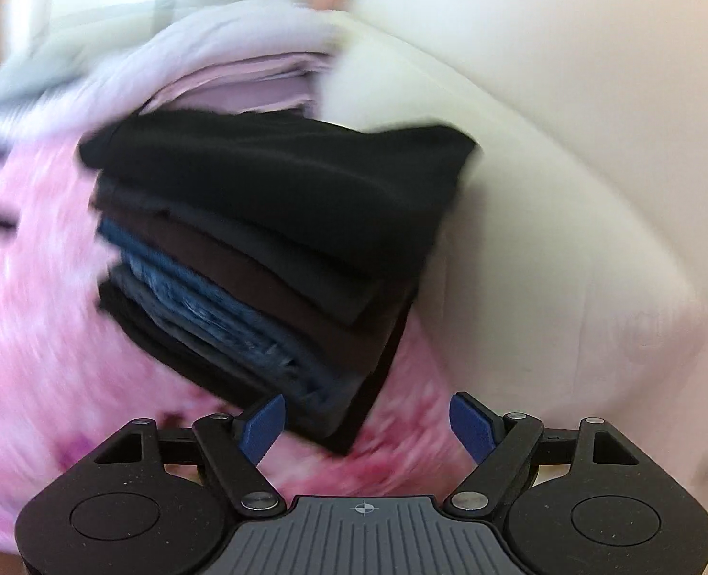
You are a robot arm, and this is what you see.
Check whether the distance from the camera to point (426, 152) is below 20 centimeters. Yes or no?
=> no
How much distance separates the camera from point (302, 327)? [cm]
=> 31.4 centimeters
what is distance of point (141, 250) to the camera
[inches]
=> 12.2 inches
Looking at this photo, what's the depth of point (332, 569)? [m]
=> 0.038 meters
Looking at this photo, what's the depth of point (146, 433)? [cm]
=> 7.3 centimeters
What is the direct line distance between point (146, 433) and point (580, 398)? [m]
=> 0.465 meters
